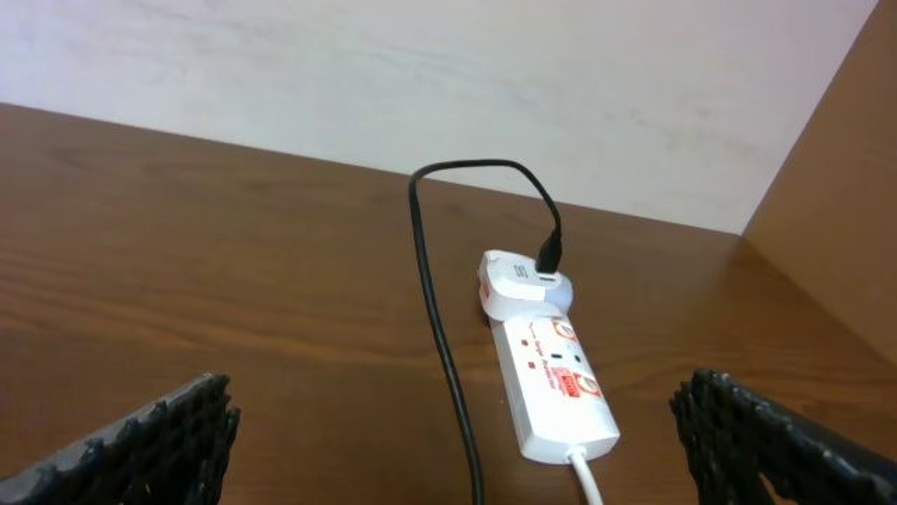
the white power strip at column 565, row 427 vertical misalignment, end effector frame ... down: 0.15 m
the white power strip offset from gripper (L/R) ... right: 0.07 m
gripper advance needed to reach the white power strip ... 0.14 m
